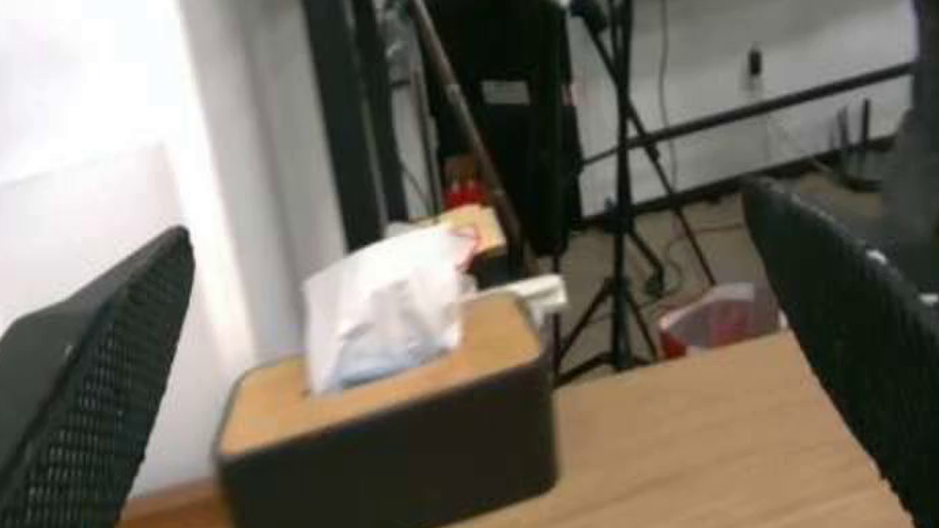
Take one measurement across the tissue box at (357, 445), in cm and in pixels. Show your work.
Actual size ~ 23.8 cm
Edges: (221, 491), (552, 381)
Size in pixels = sqrt((552 - 221)**2 + (491 - 381)**2) = 349 px
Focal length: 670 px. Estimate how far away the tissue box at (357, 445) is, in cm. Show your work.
Depth = focal length * actual size / size in pixels = 670 * 23.8 / 349 = 45.7 cm
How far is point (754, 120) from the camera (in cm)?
258.2
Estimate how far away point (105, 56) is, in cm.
47.7
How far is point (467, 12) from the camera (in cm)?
240.3
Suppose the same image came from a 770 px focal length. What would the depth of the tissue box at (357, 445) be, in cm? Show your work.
Depth = focal length * actual size / size in pixels = 770 * 23.8 / 349 = 52.5 cm
